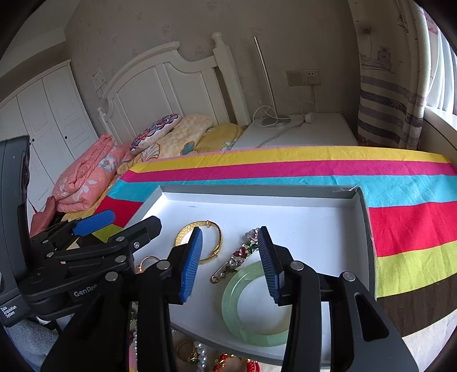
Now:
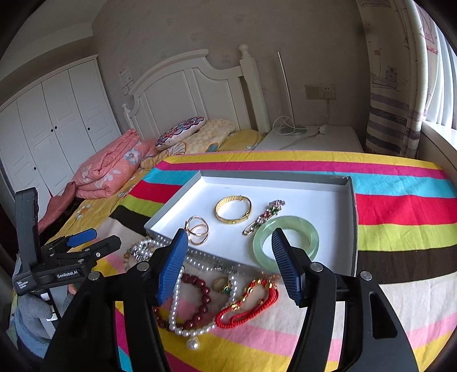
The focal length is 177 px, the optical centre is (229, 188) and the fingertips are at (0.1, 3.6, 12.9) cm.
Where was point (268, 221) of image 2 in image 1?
[243, 266]
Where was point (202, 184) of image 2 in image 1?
[164, 202]
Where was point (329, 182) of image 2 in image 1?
[331, 197]
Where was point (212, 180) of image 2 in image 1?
[175, 197]
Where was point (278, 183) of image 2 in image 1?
[260, 198]
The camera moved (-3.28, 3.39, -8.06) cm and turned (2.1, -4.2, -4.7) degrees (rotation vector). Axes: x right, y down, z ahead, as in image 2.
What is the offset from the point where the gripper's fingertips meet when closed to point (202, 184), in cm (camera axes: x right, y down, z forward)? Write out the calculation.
Match in image 1: (164, 202)
Lens distortion: too large to triangulate
Depth by eye ≈ 36.5 cm
Right of the camera = (x - centre x) × depth / focal length = (202 - 229) × 36.5 / 177 = -5.6 cm
Down from the camera = (y - centre y) × depth / focal length = (184 - 188) × 36.5 / 177 = -0.8 cm
Offset = (right, down, depth) - fingertips = (-5.6, -0.8, 36.5) - (0.1, 3.6, 12.9) = (-5.7, -4.4, 23.6) cm
Would the fingertips close on that exact spot? no
